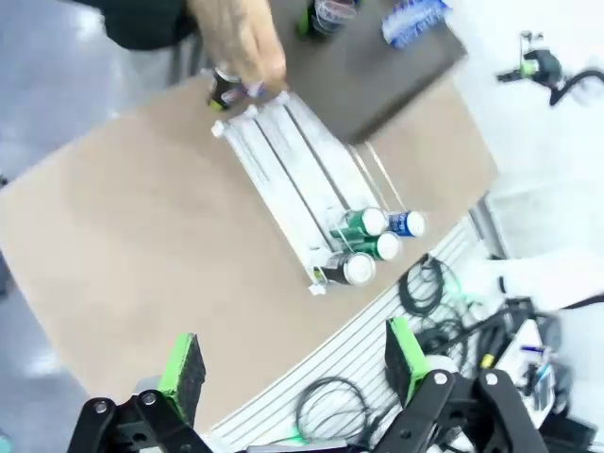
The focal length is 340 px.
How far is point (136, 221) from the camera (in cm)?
55.7
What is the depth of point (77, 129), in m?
1.291
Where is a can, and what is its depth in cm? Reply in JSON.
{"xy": [353, 269], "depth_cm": 54.3}
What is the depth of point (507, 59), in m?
1.420
